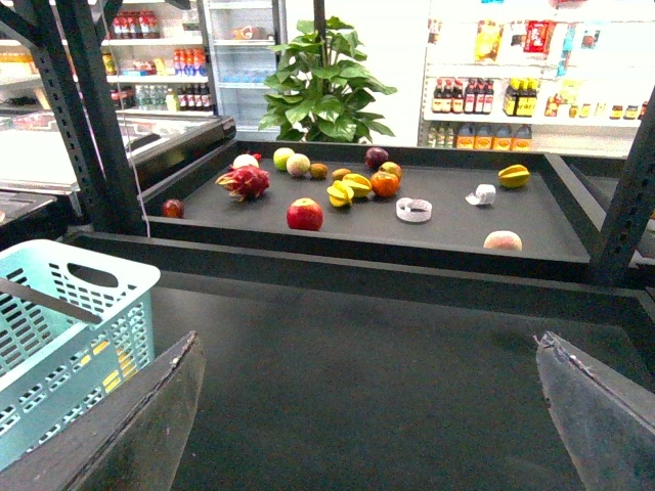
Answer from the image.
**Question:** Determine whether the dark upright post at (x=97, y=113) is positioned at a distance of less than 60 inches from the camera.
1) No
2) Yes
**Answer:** 2)

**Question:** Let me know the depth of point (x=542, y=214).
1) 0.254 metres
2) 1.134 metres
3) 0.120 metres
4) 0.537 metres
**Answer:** 2)

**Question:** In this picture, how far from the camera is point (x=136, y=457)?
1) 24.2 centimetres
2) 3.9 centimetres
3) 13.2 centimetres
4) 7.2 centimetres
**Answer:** 4)

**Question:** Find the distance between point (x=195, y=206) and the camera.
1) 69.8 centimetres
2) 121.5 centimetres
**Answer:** 2)

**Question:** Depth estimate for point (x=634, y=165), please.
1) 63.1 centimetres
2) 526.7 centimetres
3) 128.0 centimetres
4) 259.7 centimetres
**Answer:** 1)

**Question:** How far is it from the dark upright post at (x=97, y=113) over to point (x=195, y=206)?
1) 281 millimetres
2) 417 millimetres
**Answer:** 2)

